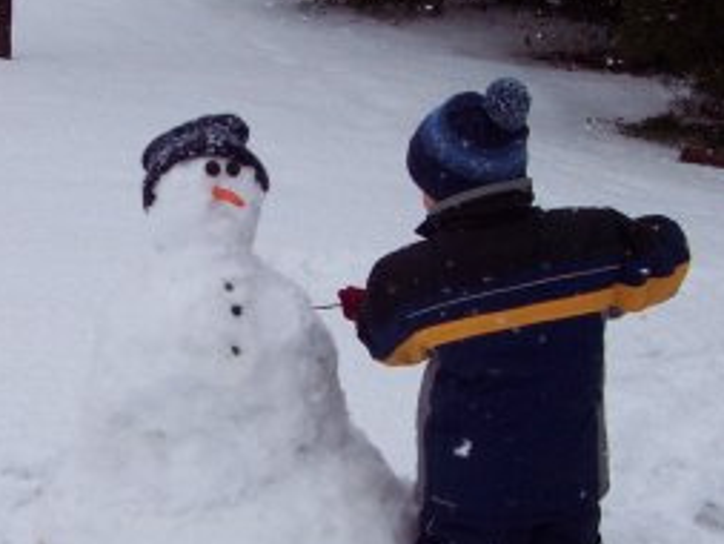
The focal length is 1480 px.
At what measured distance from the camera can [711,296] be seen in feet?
18.0

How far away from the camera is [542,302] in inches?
108

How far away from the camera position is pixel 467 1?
38.5ft

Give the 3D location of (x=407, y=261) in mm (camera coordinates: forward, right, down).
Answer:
(2759, 82, -17)

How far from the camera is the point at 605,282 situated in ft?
9.15

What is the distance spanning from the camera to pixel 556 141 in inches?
305

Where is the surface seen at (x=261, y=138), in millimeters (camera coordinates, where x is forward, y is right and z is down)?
(7038, -474, -625)

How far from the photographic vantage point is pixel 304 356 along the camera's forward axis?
2815 millimetres

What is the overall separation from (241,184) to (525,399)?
67 cm

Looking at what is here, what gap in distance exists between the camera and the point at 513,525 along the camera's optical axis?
282 centimetres

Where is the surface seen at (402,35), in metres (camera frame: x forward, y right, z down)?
(10.23, 0.26, -1.59)

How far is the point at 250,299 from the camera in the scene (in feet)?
9.03

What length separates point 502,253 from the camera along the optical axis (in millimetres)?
2729
